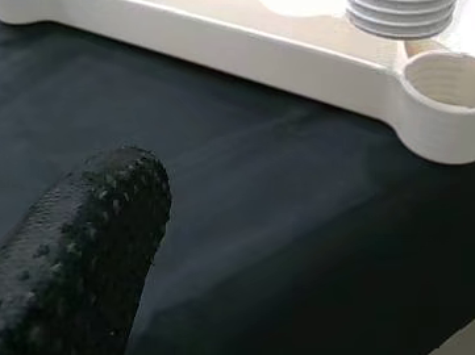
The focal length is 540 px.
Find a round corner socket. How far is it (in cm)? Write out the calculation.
Position in the image: (455, 83)
Opposite edges: (439, 162), (462, 54)
Size in pixels = sqrt((462 - 439)^2 + (162 - 54)^2) = 110 px
Physical size: about 5.0 cm
Distance = focal length * physical size / size in pixels = 540 * 5.0 / 110 = 24.5 cm
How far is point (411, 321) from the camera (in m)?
0.225
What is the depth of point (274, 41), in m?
0.260
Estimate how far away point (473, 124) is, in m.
0.221
